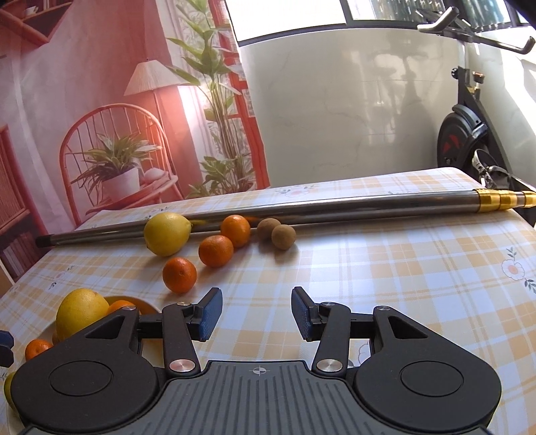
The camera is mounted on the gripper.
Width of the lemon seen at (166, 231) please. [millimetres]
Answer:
55 millimetres wide.
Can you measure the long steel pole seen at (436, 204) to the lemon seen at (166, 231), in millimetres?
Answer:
Roughly 327 millimetres in a straight line.
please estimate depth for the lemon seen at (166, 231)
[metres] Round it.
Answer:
That's 0.29 metres.
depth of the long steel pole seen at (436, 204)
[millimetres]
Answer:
About 238 millimetres.
